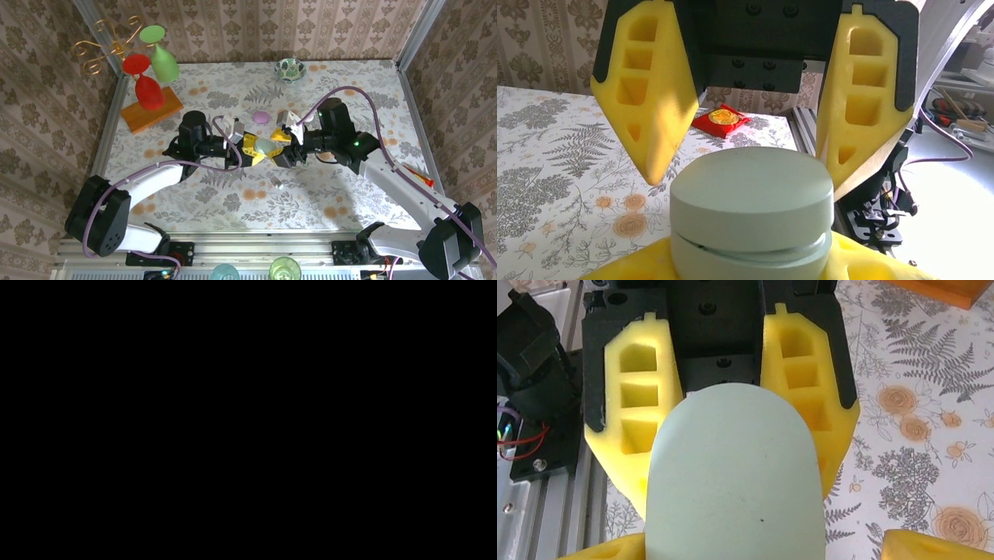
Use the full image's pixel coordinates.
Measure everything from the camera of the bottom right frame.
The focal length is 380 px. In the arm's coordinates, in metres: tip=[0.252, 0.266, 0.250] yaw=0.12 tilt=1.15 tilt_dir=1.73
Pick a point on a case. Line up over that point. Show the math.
Case: at (734, 513)
Where the gripper would land: (770, 550)
Gap right in the image ≈ -0.007 m
Gap up in the image ≈ 0.002 m
Image right, in the arm's axes = (cos(yaw), sin(yaw)) = (cos(0.12), sin(0.12)) = (0.993, 0.120)
Image up, in the arm's axes = (-sin(yaw), cos(yaw)) = (-0.120, 0.993)
Move = gap right * image right + gap up * image up = -0.007 * (0.993, 0.120) + 0.002 * (-0.120, 0.993) = (-0.007, 0.001) m
Goal = tip + move = (0.252, 0.266) + (-0.007, 0.001) = (0.245, 0.267) m
Length of the move = sqrt((-0.007)^2 + 0.001^2) = 0.007 m
Lined up to begin with (within 0.02 m)? 0.007 < 0.02, so yes
